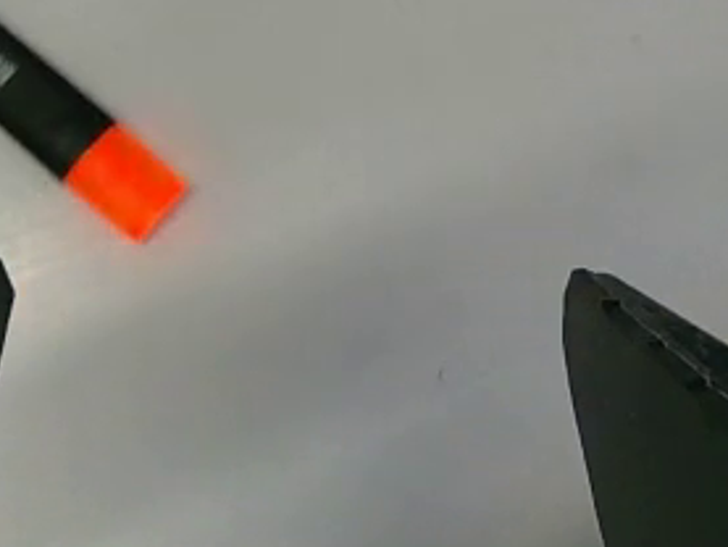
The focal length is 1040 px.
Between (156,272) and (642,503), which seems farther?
(156,272)

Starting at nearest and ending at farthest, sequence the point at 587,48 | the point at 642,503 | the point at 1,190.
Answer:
the point at 642,503, the point at 1,190, the point at 587,48

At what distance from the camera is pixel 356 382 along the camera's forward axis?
36.3 centimetres

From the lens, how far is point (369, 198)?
366mm

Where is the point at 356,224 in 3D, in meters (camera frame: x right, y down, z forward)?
(-0.003, -0.018, 0.365)

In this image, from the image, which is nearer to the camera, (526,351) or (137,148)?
(137,148)

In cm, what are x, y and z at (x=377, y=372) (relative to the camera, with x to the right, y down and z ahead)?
(0.4, 3.4, 36.5)

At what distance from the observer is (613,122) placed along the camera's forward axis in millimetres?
392

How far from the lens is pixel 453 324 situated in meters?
0.37

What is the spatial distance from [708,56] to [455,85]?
0.11 metres

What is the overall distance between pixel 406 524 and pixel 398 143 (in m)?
0.13

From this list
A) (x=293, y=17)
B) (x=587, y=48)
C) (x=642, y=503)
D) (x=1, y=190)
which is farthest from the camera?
(x=587, y=48)

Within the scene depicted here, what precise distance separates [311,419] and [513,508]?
8.0 centimetres

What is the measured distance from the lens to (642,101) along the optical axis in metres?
0.40

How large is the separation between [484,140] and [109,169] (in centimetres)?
13.6

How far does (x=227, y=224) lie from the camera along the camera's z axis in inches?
13.90

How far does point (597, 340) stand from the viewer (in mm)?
134

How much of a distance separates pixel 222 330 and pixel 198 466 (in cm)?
4.5

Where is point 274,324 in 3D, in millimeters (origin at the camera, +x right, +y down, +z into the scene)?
(-31, 17, 356)

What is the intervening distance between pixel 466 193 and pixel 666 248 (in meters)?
0.08

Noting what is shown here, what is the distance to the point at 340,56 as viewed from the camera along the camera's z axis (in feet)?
1.20

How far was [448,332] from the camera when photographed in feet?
1.22

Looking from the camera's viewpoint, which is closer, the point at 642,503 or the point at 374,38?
the point at 642,503
